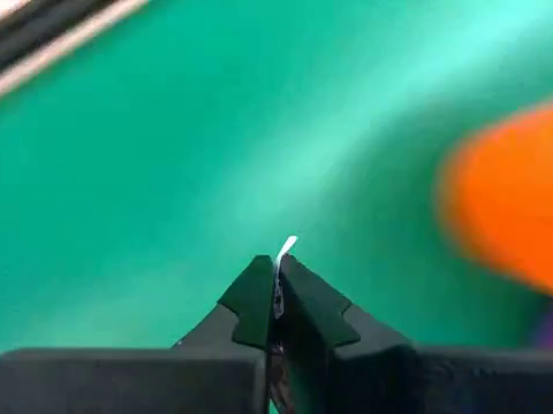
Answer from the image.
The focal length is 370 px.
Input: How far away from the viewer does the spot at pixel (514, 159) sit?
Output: 25.8 centimeters
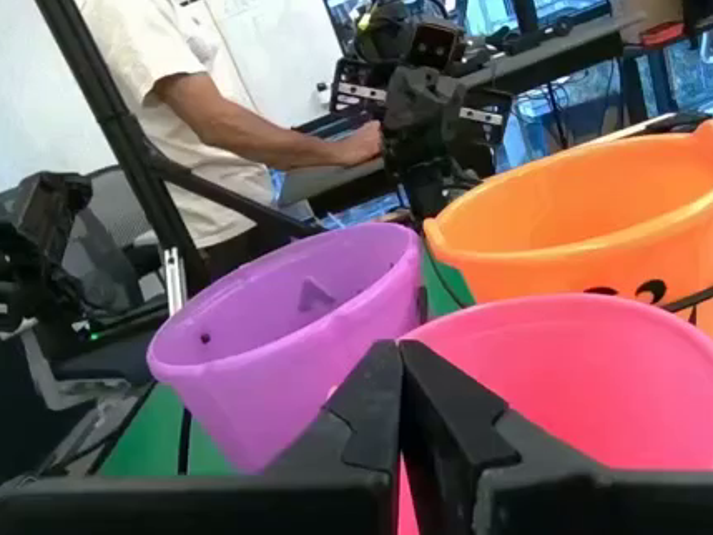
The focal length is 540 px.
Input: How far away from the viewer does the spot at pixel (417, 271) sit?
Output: 30.7 centimeters
